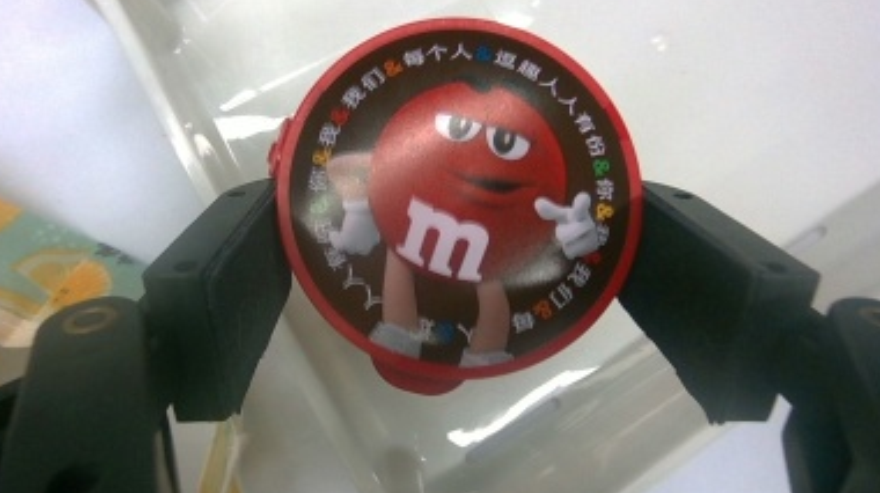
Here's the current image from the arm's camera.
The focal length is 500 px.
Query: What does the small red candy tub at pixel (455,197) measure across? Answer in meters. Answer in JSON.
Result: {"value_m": 0.066}
